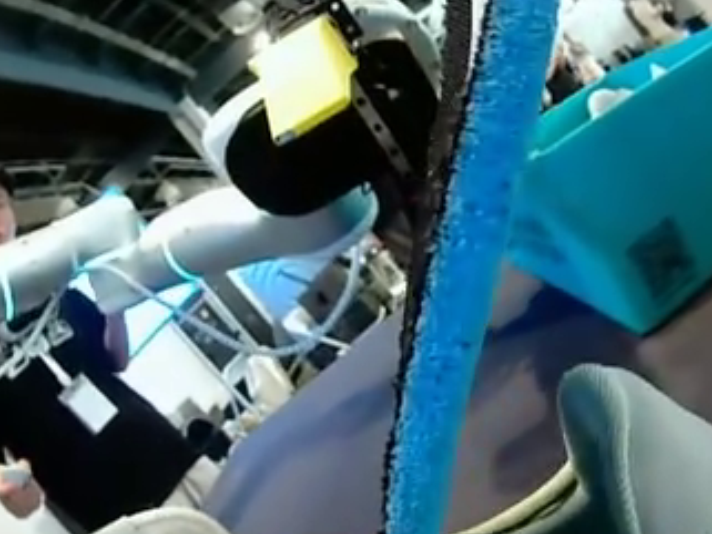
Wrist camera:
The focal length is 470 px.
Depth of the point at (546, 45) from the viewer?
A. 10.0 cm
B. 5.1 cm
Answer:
B. 5.1 cm
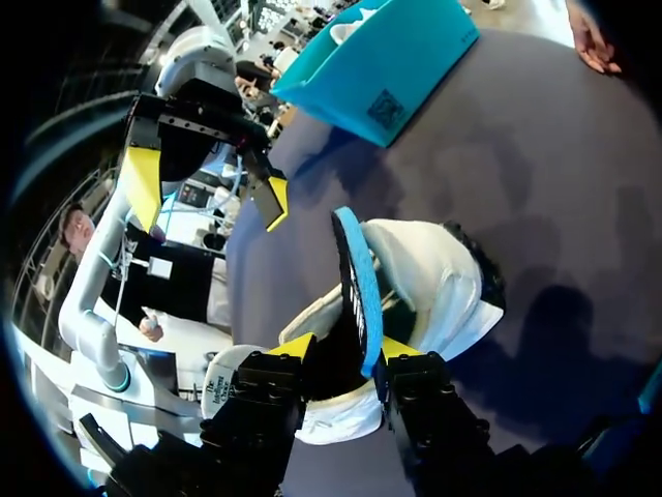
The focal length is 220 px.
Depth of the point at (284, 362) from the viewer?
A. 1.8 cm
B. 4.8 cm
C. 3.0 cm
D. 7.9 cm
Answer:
D. 7.9 cm
